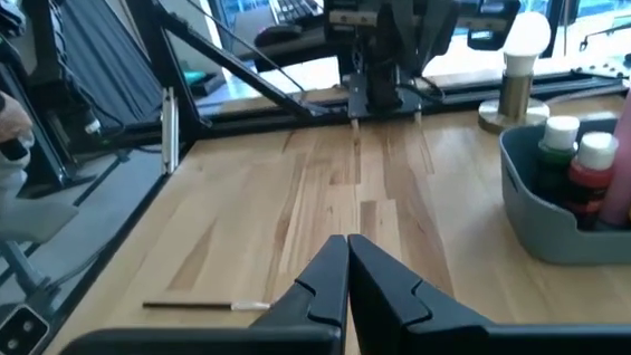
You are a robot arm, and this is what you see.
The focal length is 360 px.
- Let me know whether the spot at pixel (431, 314) is farther from the camera than 100 millimeters. Reply YES or NO.
- NO
- what's the real distance the spot at pixel (79, 229) to the spot at pixel (409, 25)
- roughly 2251 millimeters
- Say the depth of the spot at pixel (409, 25).
- Roughly 332 millimeters.
- I want to know how far the spot at pixel (495, 117) is from the camera.
- 543 millimeters, roughly.
- What's the camera's distance to the spot at pixel (450, 272)?
- It's 351 millimeters away.
- the spot at pixel (439, 47) further than 800 millimeters from cam
Reply YES or NO.
- NO
- Which sits further from the lens, the spot at pixel (49, 290) or the spot at pixel (79, 229)?
- The spot at pixel (79, 229) is further.
